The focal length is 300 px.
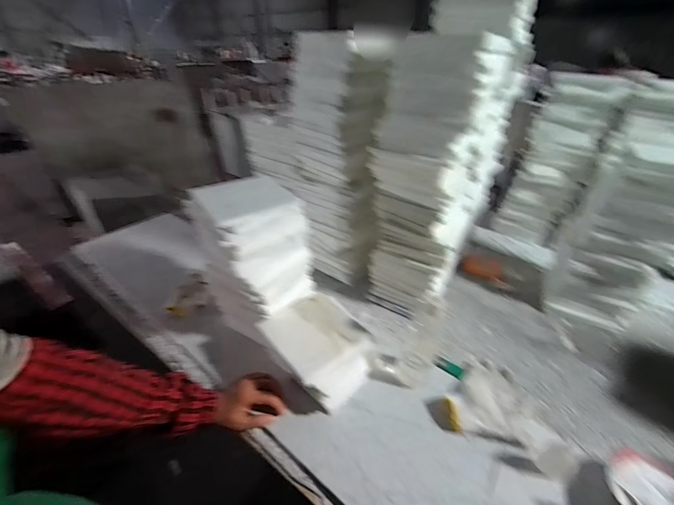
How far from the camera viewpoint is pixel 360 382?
58.0cm

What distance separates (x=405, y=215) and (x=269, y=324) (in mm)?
354

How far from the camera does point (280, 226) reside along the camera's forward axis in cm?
54.3

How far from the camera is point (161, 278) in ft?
2.692

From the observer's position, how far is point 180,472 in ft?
3.591

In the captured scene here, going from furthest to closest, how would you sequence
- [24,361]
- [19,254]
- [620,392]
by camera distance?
[19,254]
[620,392]
[24,361]

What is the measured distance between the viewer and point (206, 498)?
1.059m

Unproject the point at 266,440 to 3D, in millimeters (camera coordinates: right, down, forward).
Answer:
(-119, 319, 511)

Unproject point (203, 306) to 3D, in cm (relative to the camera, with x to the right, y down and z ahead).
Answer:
(-31.3, 12.7, 70.8)

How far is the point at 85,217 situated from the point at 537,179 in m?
2.707

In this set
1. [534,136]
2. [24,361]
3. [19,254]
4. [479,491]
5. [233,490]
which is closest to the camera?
[24,361]

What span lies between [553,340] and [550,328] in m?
0.038

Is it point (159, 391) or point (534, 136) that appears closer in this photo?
point (159, 391)

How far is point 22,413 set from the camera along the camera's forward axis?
367mm

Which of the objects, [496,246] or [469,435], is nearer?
[469,435]

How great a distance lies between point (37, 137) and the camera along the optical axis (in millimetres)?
2052

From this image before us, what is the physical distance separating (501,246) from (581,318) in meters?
0.335

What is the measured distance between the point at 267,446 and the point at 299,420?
6.3 cm

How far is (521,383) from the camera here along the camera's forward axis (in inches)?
23.38

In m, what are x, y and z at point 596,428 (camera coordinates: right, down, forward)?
(0.459, 0.311, 0.533)

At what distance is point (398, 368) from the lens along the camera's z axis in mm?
606

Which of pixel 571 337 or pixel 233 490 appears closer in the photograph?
pixel 571 337

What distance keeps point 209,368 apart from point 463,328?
0.577 m
